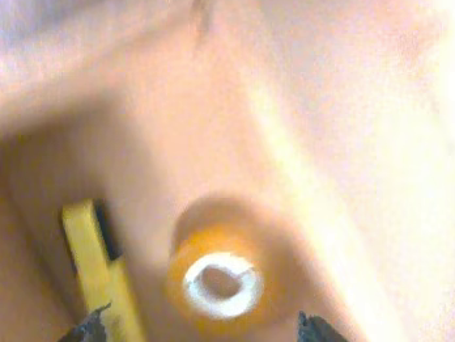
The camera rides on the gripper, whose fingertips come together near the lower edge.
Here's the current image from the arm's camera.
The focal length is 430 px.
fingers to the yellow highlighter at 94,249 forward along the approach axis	13cm
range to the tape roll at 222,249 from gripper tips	14cm
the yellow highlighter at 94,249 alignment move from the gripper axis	6cm left and 6cm down
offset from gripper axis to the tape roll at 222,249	1cm right and 6cm down
